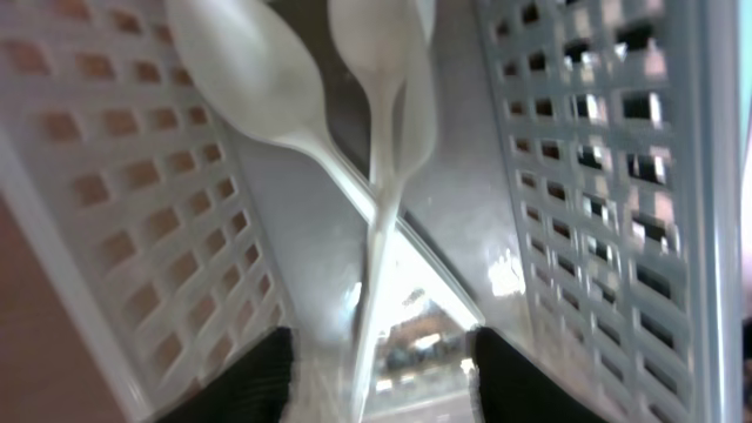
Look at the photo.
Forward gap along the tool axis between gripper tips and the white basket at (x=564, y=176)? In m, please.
0.039
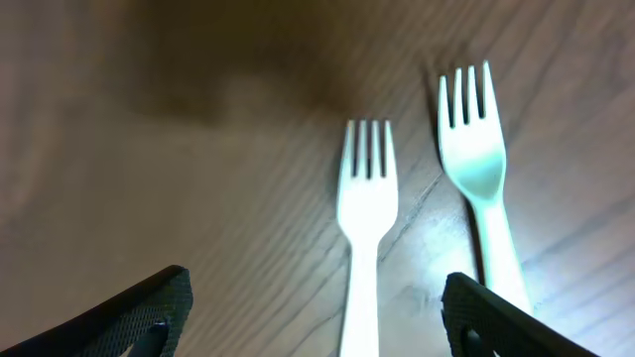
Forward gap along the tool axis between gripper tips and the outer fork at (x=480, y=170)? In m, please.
0.055
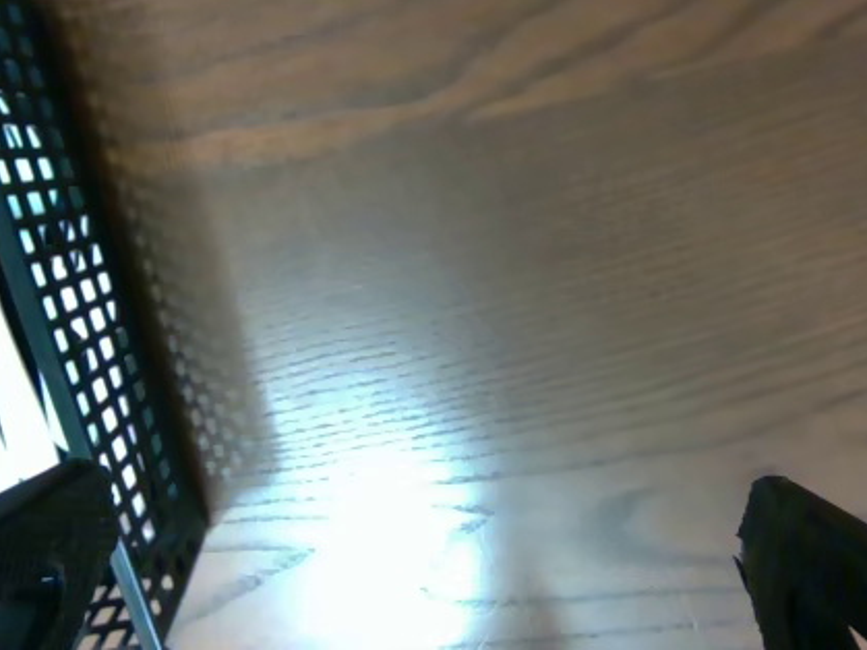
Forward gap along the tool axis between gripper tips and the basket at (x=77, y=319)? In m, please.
0.148
